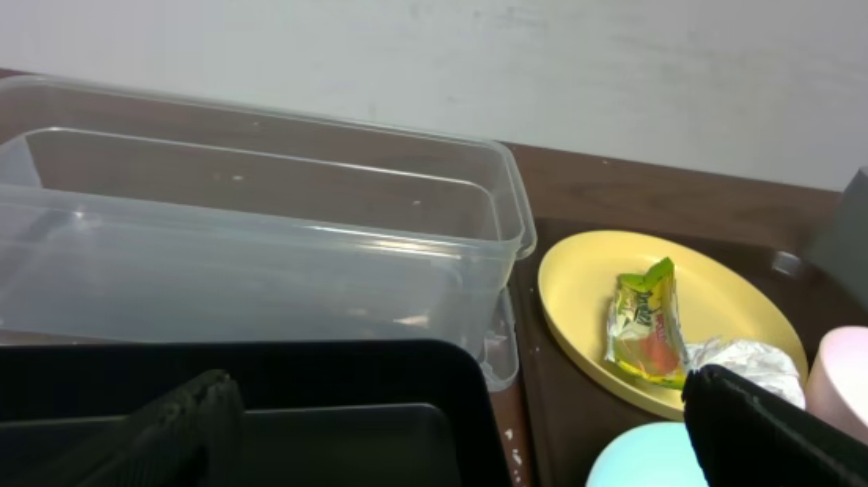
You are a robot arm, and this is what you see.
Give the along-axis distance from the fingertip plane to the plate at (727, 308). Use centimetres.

25.2 centimetres

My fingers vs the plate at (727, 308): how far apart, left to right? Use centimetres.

right 20.8 centimetres

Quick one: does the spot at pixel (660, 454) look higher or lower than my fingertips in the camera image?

lower

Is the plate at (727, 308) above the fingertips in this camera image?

yes

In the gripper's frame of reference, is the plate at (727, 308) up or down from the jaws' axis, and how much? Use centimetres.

down 16.7 centimetres

